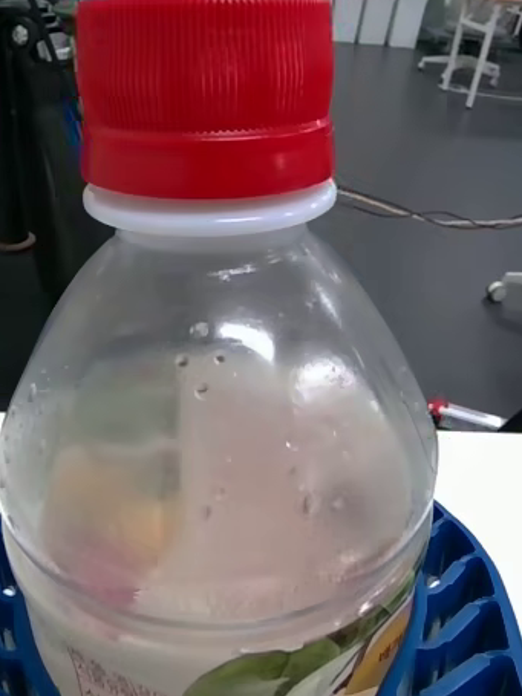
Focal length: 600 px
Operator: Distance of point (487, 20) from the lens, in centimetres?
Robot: 420.3
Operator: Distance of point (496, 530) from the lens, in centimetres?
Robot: 28.0
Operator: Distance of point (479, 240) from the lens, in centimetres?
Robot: 250.0
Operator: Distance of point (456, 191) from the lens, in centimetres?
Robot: 297.3
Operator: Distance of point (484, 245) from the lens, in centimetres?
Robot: 247.6
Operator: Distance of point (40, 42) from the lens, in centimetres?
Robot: 43.8
